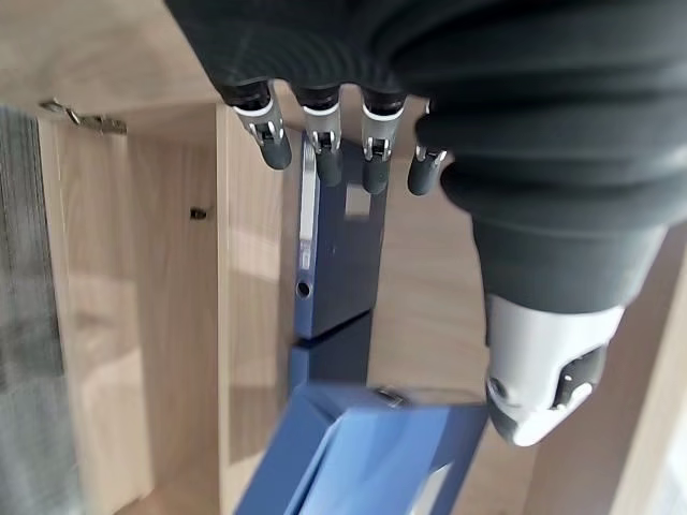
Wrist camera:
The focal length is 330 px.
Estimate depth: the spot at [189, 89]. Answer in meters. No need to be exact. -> Maybe 0.33 m.
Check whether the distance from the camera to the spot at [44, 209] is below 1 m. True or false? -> true
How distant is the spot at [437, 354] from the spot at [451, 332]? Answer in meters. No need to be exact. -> I get 0.05 m.
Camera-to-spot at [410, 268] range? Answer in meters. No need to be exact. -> It's about 0.65 m away.
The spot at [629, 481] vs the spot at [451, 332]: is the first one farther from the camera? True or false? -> false
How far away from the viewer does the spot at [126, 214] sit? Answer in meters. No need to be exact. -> It's 0.63 m away.
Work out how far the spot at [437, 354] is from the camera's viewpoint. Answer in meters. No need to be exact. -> 0.65 m from the camera.
